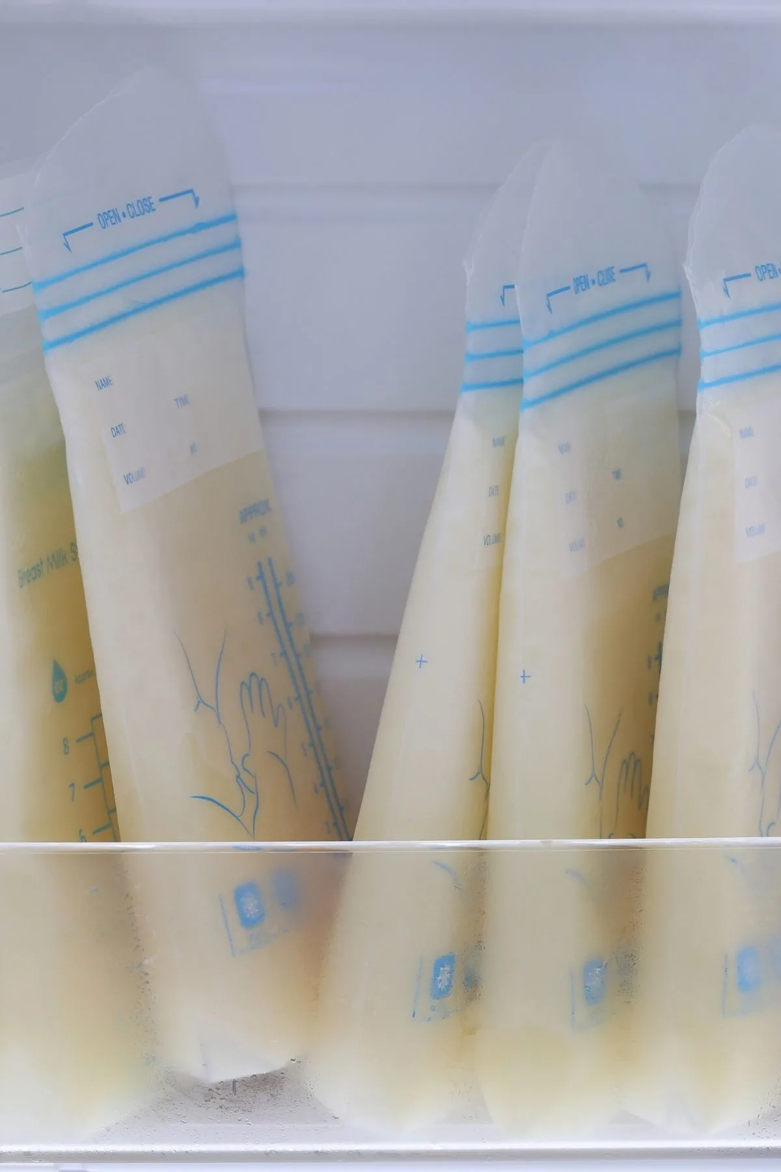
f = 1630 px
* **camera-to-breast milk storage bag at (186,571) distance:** 31.2 cm
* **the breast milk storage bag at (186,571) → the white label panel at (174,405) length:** 3.2 cm
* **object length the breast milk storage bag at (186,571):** 18.5 cm
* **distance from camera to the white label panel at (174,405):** 31.3 cm
